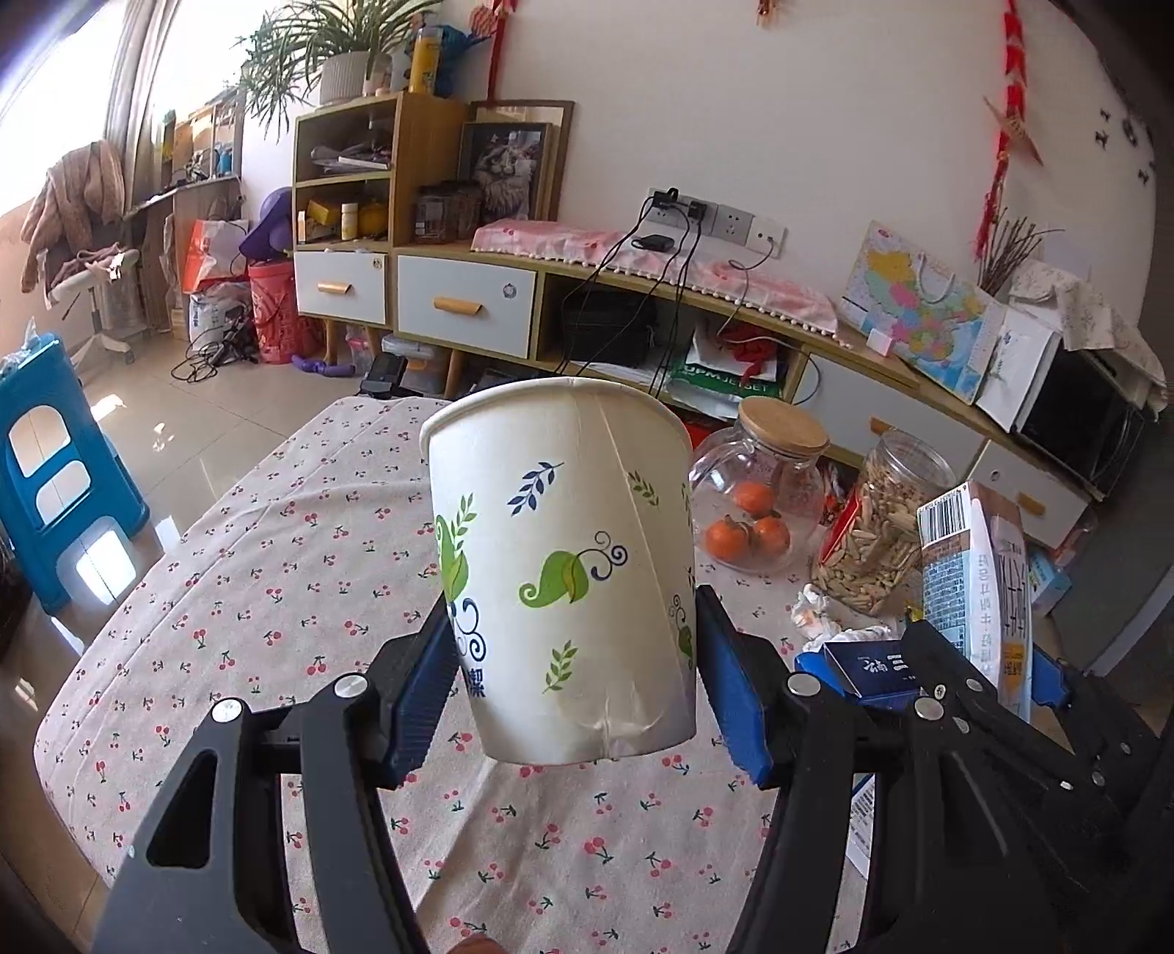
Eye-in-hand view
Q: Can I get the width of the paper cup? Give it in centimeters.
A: 5.8 centimeters
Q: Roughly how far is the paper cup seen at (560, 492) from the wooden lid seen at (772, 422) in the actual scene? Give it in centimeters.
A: 31.5 centimeters
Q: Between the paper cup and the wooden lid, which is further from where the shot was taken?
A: the wooden lid
